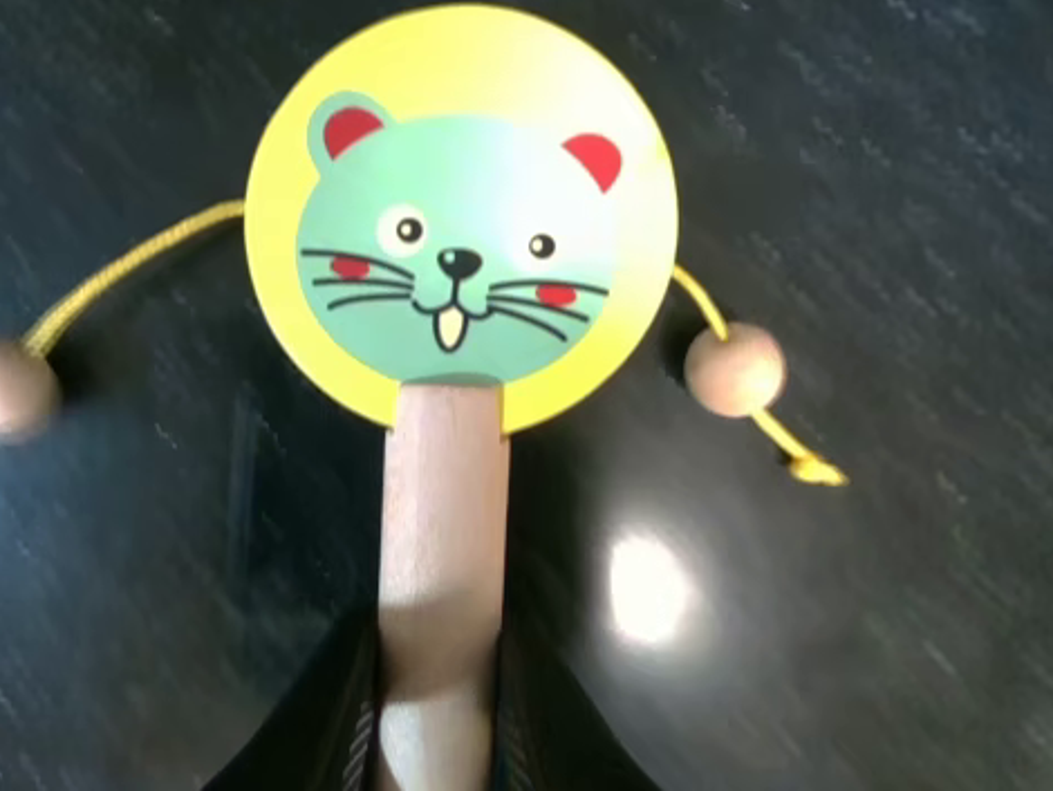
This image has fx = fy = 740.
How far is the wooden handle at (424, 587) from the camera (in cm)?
8.6
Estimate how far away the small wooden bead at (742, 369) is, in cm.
9.0
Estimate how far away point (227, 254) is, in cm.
9.6
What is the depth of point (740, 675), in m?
0.10
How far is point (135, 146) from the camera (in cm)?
9.4
